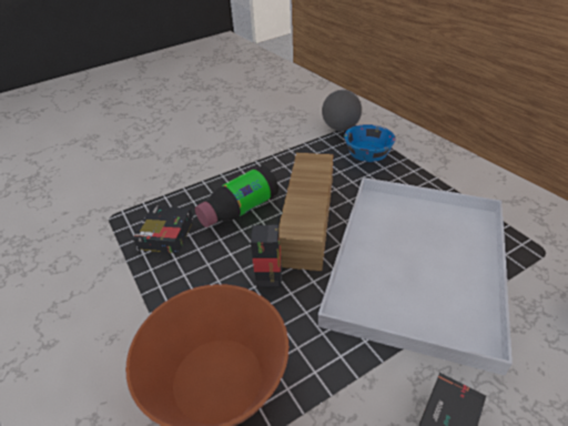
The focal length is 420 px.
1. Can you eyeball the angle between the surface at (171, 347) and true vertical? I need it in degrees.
Approx. 28°.
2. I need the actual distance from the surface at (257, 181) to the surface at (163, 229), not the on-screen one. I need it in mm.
Approx. 133 mm.
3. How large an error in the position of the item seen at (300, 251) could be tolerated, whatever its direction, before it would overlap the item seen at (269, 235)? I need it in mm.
Approx. 4 mm.
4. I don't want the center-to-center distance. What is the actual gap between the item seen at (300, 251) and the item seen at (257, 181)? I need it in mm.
Approx. 18 mm.
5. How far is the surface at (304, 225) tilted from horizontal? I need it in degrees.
Approx. 0°.
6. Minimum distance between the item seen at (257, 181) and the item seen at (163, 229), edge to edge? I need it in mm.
Approx. 8 mm.
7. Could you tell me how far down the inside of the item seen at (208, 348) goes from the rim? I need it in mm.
Approx. 53 mm.
